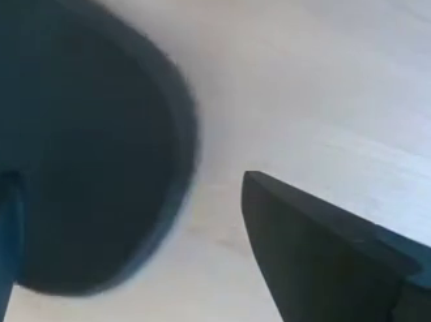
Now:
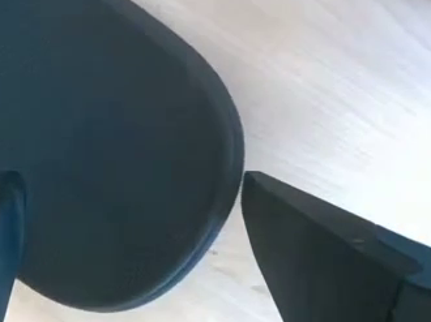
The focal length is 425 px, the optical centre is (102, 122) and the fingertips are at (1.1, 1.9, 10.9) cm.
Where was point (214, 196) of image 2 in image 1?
[173, 172]
